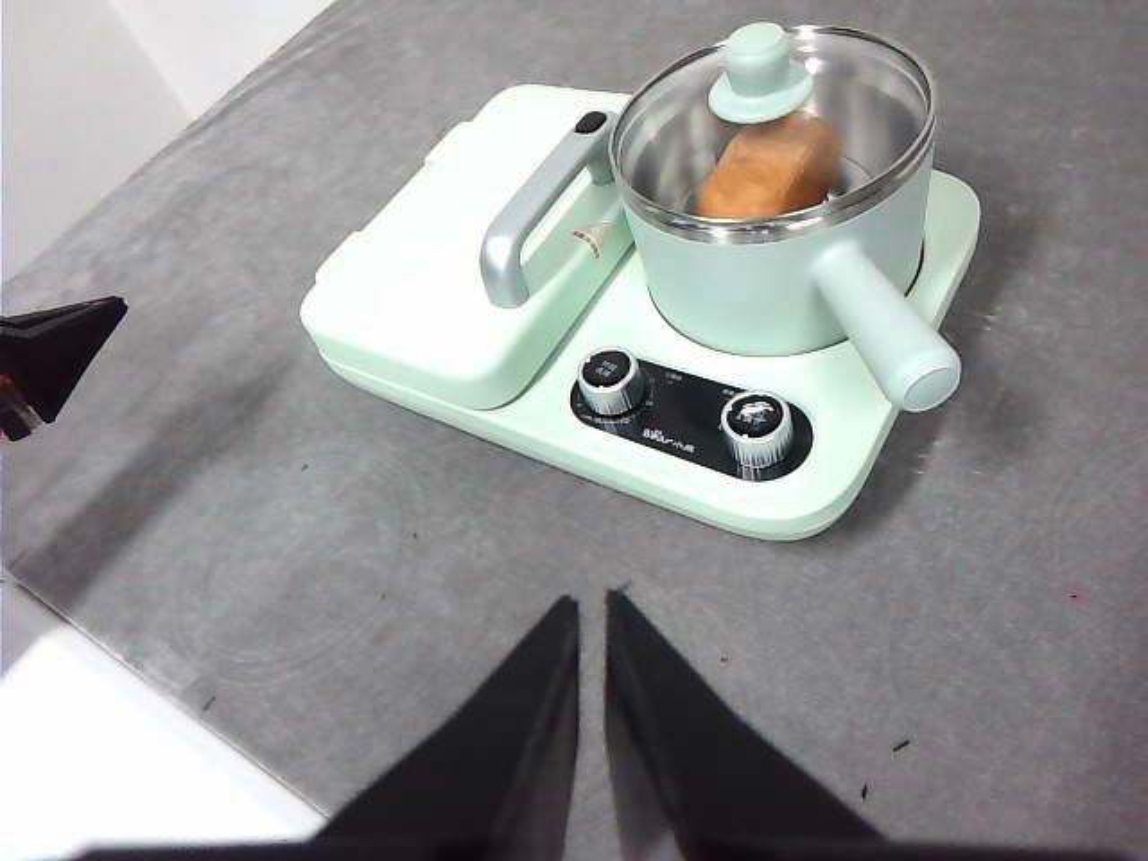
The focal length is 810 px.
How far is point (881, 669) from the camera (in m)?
0.372
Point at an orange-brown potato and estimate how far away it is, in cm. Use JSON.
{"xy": [779, 165], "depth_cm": 39.2}
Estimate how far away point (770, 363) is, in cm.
42.5
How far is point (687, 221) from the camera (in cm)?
37.2
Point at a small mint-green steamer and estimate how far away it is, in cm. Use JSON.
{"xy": [818, 277], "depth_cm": 37.8}
